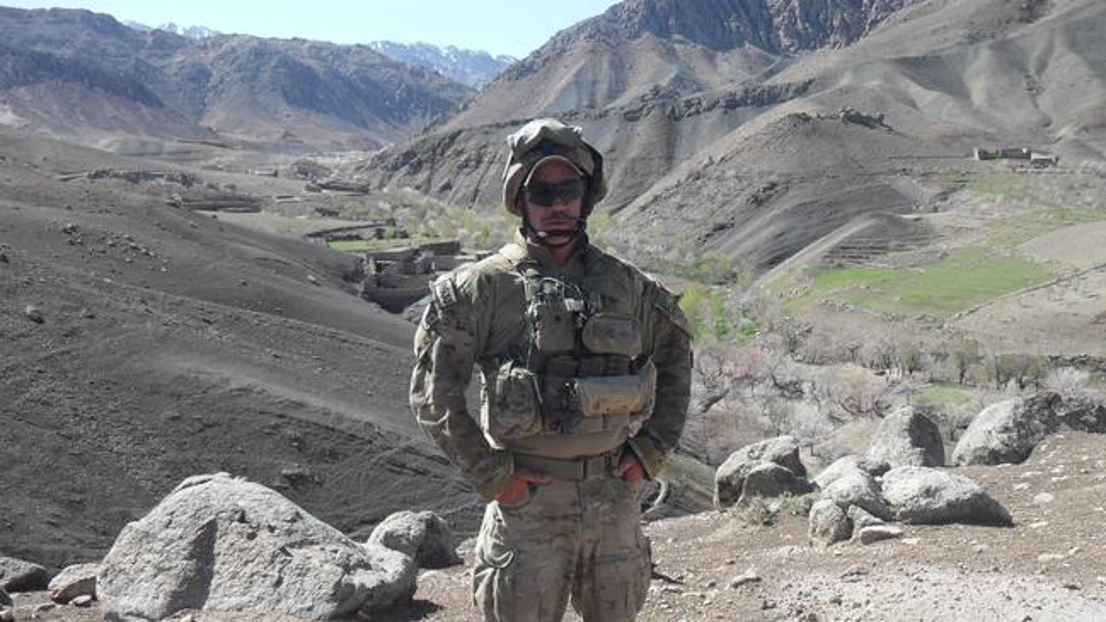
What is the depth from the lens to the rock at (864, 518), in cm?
801.6
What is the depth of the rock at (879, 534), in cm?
781.6
